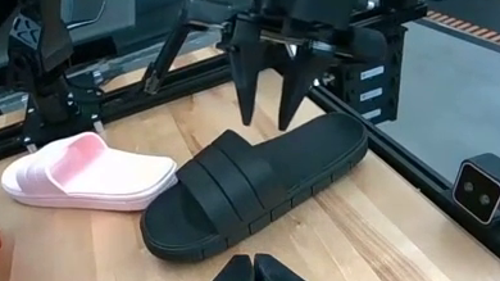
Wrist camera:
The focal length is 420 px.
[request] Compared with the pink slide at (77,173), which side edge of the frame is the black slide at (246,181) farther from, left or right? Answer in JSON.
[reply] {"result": "left"}
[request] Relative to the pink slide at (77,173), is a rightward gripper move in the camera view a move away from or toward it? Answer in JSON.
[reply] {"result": "away from"}
